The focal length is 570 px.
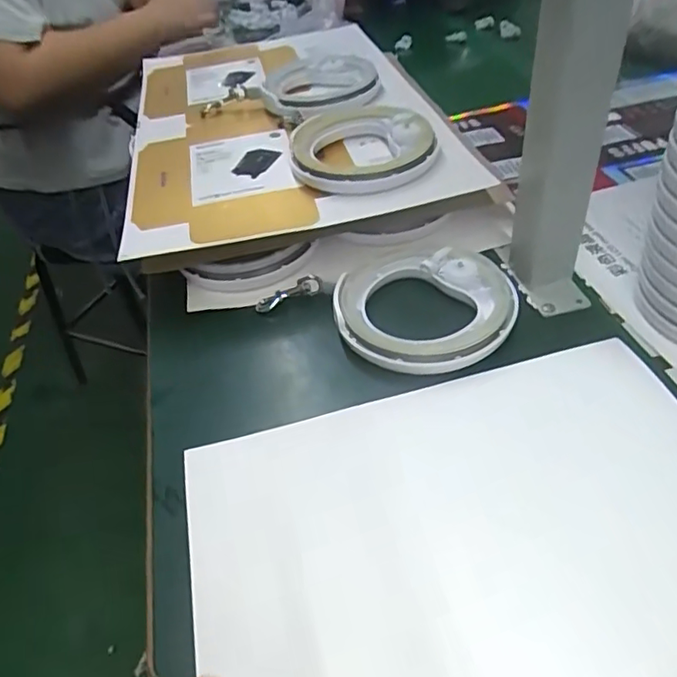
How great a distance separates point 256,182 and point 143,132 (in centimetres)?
20.1

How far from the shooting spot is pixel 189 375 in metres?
0.44

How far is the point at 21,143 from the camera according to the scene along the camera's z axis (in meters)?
0.97

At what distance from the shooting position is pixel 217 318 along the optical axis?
1.558 ft

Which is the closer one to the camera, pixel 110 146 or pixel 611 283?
pixel 611 283

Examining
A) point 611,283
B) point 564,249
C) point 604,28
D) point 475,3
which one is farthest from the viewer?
point 475,3

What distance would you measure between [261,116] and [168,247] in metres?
0.27

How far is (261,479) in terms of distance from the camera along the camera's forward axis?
39.3 cm

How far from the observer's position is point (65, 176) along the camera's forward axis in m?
1.01

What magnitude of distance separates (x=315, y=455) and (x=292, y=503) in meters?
0.04

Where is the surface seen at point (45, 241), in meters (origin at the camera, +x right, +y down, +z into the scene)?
(-0.578, -0.191, 1.135)

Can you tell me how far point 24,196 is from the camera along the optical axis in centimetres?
103.7

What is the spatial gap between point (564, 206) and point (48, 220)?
974 mm

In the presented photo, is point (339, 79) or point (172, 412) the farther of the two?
point (339, 79)

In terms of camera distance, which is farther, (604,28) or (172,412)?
(172,412)

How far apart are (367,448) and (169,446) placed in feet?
0.44

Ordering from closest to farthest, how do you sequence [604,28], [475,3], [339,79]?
[604,28]
[339,79]
[475,3]

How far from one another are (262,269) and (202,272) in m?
0.05

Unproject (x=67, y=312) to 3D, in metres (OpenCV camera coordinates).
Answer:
(-0.645, -0.062, 1.367)

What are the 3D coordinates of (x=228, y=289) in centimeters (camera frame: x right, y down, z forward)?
(-9.3, -4.1, 48.5)

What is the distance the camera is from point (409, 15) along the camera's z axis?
3.418ft

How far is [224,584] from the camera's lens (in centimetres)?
40.3

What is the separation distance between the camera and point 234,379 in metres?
0.43
